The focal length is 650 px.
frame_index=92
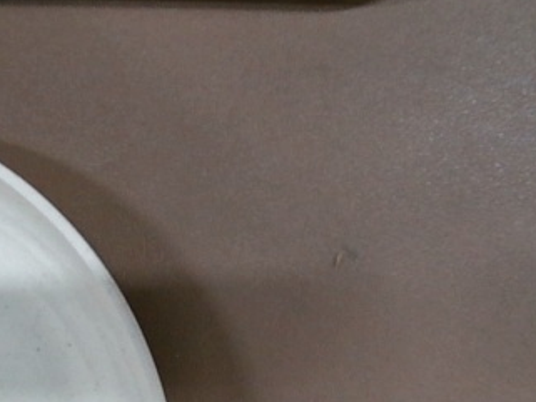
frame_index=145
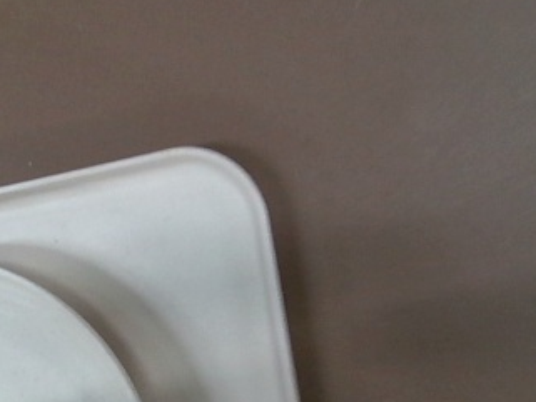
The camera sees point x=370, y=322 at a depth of 259 mm.
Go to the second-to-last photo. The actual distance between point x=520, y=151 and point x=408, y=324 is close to 51 mm.
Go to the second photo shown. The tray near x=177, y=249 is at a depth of 272 mm.
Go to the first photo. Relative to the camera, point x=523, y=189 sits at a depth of 164 mm.
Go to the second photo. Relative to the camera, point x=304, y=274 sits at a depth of 264 mm.
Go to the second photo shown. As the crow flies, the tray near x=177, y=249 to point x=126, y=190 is 35 mm.
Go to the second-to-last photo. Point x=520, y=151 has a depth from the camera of 164 mm.
